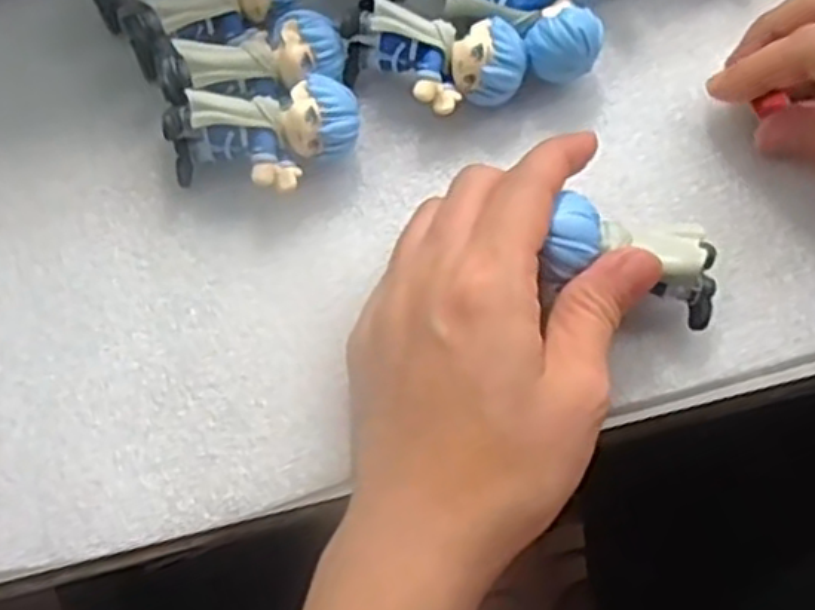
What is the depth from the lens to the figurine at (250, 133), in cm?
31.8
